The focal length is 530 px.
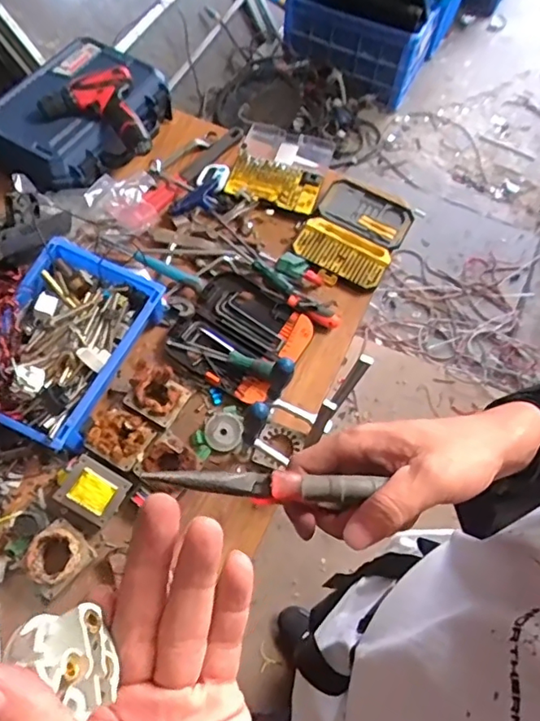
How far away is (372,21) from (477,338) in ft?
5.312

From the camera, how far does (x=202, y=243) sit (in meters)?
1.043

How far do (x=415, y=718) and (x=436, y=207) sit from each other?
232.1 centimetres

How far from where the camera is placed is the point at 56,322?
853 mm

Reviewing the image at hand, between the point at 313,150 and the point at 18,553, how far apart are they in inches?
39.71

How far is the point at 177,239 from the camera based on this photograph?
3.427 feet

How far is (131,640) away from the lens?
19.1 centimetres

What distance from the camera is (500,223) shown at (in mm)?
2424

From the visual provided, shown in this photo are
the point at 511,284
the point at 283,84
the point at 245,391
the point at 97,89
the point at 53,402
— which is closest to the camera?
the point at 53,402

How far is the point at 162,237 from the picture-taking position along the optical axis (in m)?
1.046

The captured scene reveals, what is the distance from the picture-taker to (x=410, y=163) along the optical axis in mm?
2499

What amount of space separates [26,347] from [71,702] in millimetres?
757

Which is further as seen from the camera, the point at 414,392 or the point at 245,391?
the point at 414,392

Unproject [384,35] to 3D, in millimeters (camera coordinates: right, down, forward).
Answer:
(539, -1532, 2478)

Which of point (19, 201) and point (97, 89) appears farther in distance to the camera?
point (97, 89)

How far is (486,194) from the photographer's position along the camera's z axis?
2532mm

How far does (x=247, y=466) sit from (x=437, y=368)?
1.189 m

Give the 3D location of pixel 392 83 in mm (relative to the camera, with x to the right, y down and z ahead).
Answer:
(600, -1358, 2576)

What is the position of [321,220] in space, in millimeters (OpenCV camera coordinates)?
(107, -290, 1087)

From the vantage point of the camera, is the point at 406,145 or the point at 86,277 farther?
the point at 406,145

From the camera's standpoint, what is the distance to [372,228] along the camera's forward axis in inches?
43.52

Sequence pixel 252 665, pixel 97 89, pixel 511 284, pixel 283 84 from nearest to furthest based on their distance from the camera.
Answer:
pixel 97 89 → pixel 252 665 → pixel 511 284 → pixel 283 84

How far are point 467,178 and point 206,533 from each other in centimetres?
273.7
